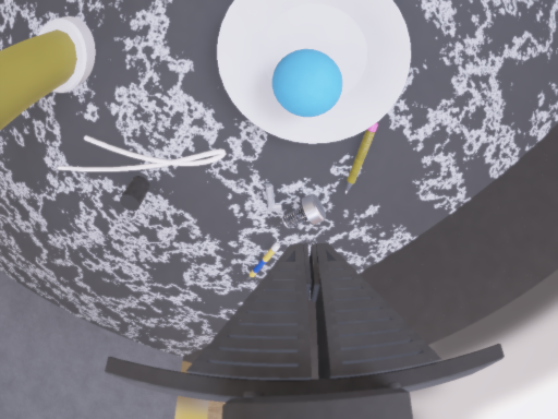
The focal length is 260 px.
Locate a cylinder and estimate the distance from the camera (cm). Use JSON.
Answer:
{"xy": [134, 193], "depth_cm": 29.9}

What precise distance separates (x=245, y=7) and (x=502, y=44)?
29.1cm

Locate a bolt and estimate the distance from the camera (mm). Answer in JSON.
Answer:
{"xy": [306, 212], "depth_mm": 322}

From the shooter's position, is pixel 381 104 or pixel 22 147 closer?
pixel 381 104

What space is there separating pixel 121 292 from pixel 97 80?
52.4 cm

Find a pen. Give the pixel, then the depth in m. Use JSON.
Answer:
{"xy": [361, 155], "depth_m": 0.292}

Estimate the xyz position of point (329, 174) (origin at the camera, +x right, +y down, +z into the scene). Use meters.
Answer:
(0.063, -0.044, 0.323)

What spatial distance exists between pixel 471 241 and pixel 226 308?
77.56 inches

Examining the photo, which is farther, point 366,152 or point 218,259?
point 218,259

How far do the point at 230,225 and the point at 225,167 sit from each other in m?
0.103

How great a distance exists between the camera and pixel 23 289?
0.627m

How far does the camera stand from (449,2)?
6.65 inches

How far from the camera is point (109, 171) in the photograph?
31.5 cm

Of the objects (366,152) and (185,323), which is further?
(185,323)

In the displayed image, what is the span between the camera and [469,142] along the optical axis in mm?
281

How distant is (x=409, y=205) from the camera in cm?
36.0

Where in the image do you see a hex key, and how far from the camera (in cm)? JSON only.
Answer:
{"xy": [271, 199], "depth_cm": 34.1}

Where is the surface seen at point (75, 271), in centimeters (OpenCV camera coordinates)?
(-50.4, 15.3, 50.7)

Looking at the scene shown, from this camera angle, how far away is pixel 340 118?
0.849 ft

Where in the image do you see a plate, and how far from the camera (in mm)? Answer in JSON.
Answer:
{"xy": [330, 30], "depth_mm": 203}

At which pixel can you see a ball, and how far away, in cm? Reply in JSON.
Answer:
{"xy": [307, 83], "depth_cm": 18.4}

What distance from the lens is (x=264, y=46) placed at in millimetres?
216

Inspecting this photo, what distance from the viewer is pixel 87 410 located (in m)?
0.555
